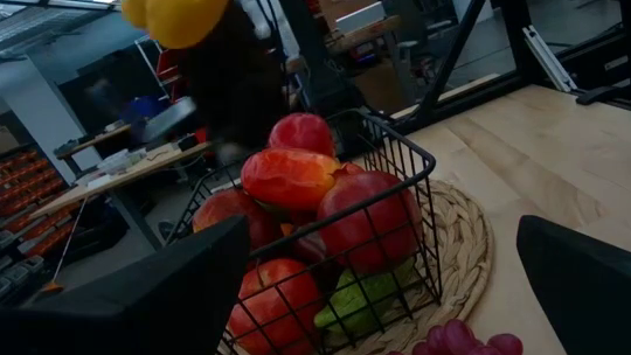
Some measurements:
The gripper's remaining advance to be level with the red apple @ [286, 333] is 13.0 centimetres.
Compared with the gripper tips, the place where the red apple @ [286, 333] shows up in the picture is lower.
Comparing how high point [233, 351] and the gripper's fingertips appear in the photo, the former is lower.
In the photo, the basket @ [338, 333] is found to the left of the gripper.
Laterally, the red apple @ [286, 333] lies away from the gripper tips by 6.5 centimetres left.
